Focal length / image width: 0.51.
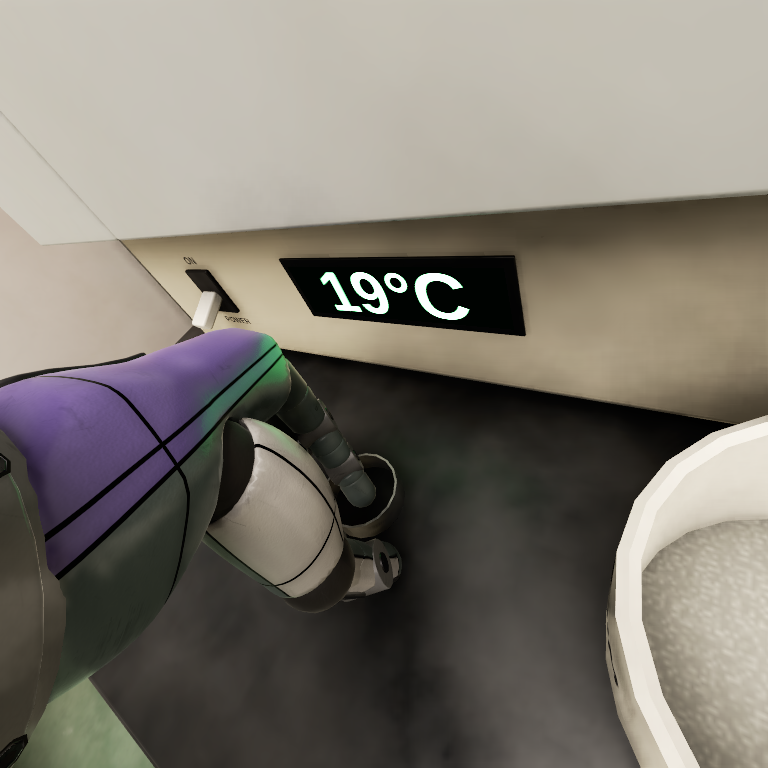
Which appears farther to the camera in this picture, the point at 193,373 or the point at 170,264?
the point at 170,264

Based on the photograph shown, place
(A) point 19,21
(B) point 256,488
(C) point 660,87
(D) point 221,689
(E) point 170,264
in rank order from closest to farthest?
(C) point 660,87
(B) point 256,488
(A) point 19,21
(D) point 221,689
(E) point 170,264

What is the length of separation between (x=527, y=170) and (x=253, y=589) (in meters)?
0.199

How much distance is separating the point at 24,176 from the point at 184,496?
206 mm

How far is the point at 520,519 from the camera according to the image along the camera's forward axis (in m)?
0.169

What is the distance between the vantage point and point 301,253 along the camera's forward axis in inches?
7.56

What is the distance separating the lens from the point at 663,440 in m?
0.169

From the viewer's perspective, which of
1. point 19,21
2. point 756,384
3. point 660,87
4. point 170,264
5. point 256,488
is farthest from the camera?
point 170,264

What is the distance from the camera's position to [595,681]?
0.424 ft

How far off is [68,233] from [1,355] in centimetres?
136.1

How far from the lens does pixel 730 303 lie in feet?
0.384

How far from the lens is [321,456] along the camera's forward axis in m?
0.176

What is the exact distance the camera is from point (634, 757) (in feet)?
0.381

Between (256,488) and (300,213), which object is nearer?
(256,488)

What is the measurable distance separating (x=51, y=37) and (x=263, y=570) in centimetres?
15.0

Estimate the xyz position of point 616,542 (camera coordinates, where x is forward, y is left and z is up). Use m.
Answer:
(0.152, -0.087, -0.059)

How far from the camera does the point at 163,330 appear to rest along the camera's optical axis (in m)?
1.550

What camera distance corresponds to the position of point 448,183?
3.48 inches

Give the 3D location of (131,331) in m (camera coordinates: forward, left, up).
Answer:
(1.458, 0.906, 0.188)

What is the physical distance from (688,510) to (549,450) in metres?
0.062

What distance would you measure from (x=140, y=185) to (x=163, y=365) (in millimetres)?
99

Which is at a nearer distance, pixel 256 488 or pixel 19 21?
pixel 256 488

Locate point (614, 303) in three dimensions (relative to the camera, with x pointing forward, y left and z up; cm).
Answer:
(13.5, -7.6, 2.7)
